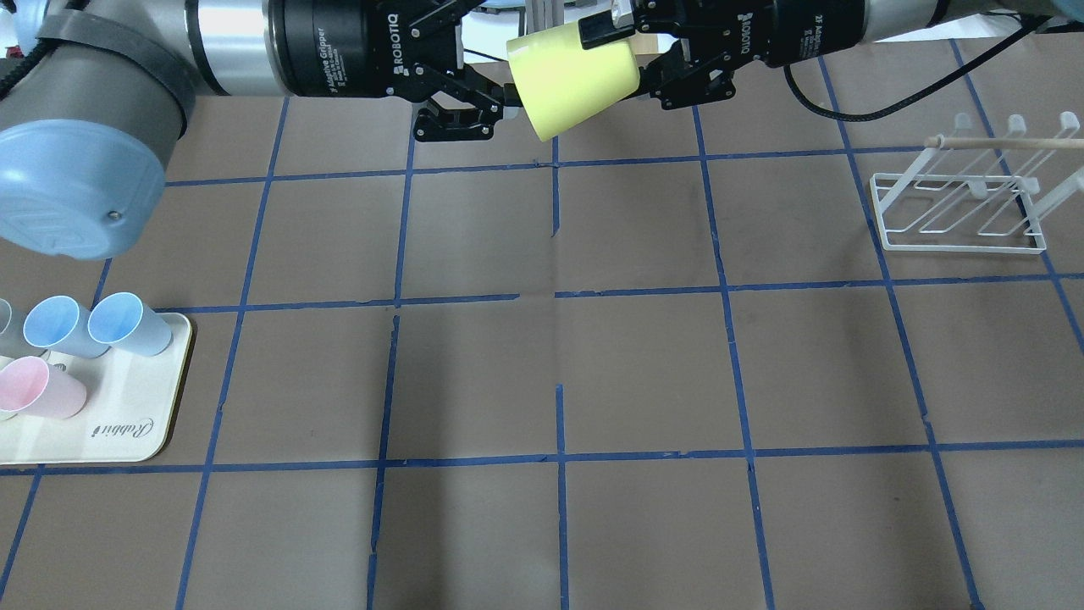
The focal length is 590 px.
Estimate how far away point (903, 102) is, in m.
0.985
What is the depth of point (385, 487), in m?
0.782
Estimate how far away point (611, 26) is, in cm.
39.9
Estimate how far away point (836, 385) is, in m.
0.805
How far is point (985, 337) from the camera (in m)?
0.825
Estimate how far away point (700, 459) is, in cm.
77.3
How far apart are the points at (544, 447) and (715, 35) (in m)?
0.554
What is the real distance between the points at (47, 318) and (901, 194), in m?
1.276
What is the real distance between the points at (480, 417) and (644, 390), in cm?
22.8
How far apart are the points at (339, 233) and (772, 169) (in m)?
0.705
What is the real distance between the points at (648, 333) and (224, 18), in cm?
64.0
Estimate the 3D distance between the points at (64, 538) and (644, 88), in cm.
90.9
